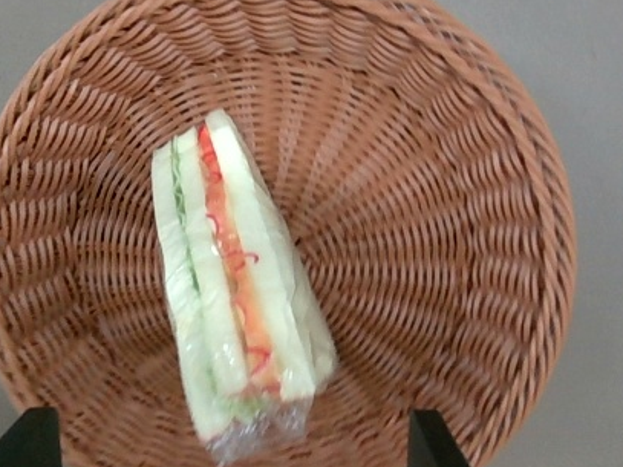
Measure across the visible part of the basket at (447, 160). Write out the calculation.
Actual span ≈ 28.3 cm
Edge pixels: (72, 31), (474, 466)
Span in the image = √((474 − 72)² + (466 − 31)²) = 592 px
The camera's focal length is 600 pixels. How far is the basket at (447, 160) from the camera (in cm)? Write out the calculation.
Distance = focal length × actual span ÷ span in the image = 600 × 28.3 ÷ 592 = 28.7 cm
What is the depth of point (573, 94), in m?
0.316
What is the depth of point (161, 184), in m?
0.283
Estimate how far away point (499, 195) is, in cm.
29.3
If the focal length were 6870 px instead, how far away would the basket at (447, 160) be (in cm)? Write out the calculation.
Distance = focal length × actual span ÷ span in the image = 6870 × 28.3 ÷ 592 = 328.4 cm
